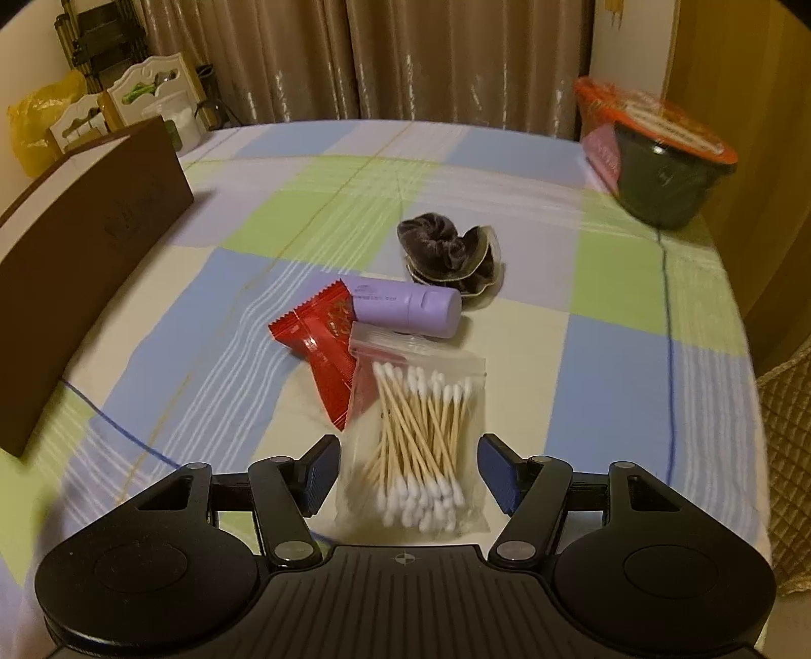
What is the true length of the purple tube at x=409, y=307, not its size in pixels, in m? Answer in a sentence.
Answer: At its longest, the purple tube at x=409, y=307 measures roughly 0.062 metres.
Let me check the distance from the purple tube at x=409, y=307 to the brown box at x=116, y=186. Answer in m. Answer in a sentence.
Answer: The real-world distance between the purple tube at x=409, y=307 and the brown box at x=116, y=186 is approximately 0.307 metres.
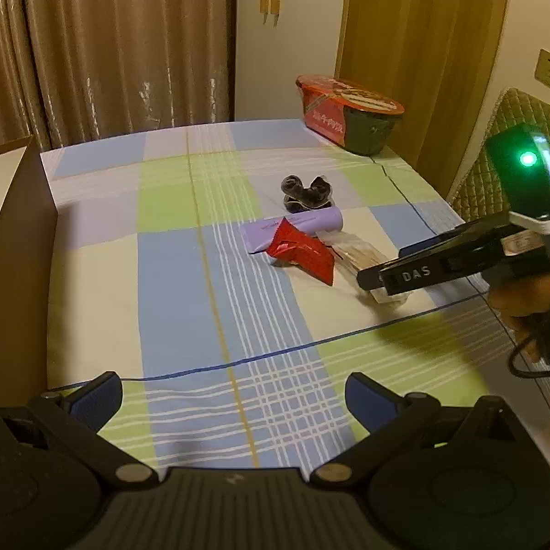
What is the true length of the red snack packet at x=290, y=244, not its size in pixels, in m? Answer in a sentence.
Answer: At its longest, the red snack packet at x=290, y=244 measures roughly 0.065 metres.
Let me check the distance from the purple tube at x=257, y=232 to the red snack packet at x=290, y=244. Answer in m. Answer in a sentence.
Answer: The real-world distance between the purple tube at x=257, y=232 and the red snack packet at x=290, y=244 is approximately 0.055 metres.
